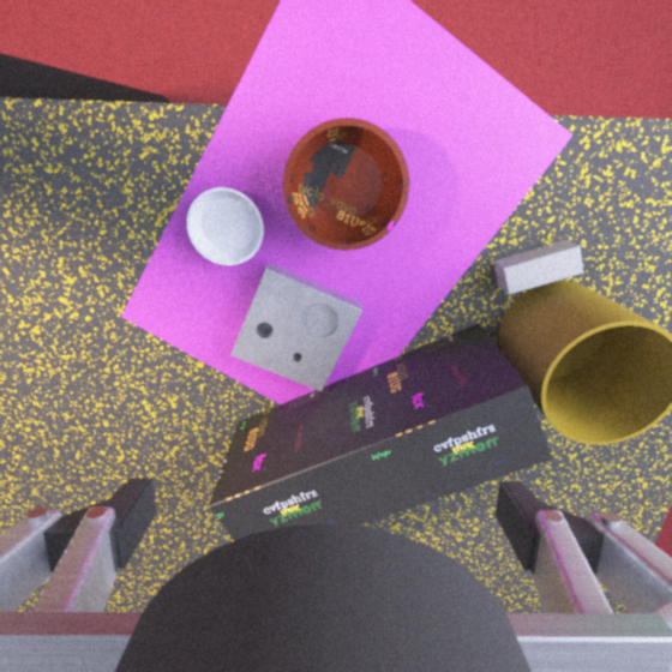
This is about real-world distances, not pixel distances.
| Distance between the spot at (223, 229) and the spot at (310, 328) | 3.8 inches |
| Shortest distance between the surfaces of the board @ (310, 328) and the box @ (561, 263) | 4.2 inches |
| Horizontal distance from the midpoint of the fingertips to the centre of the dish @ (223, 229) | 3.5 inches |
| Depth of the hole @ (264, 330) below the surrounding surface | 0.6 inches |
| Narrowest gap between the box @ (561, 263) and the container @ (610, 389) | 0.3 inches |
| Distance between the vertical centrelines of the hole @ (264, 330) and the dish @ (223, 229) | 3.2 inches |
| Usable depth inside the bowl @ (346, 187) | 1.1 inches |
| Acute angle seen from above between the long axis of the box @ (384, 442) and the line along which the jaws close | 26° |
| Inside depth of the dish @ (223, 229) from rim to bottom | 0.4 inches |
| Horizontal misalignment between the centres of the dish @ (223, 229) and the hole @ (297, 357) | 4.4 inches |
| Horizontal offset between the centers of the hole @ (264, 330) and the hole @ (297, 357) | 1.3 inches |
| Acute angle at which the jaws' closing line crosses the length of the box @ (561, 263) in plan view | 19° |
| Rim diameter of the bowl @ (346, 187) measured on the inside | 2.9 inches |
